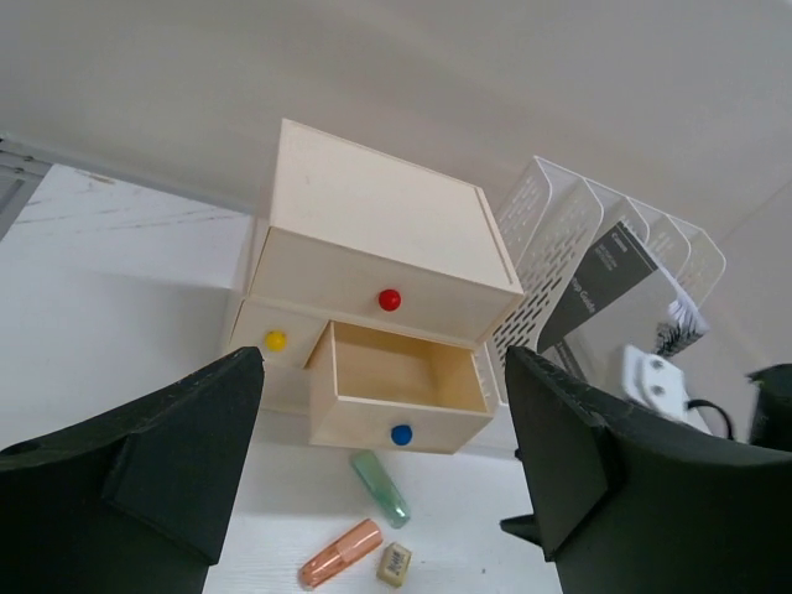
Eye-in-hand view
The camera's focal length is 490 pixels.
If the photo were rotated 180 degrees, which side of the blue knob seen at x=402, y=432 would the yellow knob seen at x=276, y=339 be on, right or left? Right
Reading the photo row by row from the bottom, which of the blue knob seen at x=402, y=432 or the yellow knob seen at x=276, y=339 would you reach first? The blue knob
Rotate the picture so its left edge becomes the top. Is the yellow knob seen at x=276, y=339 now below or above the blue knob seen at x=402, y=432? Above
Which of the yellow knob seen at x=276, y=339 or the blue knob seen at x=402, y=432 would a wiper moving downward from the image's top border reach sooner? The yellow knob
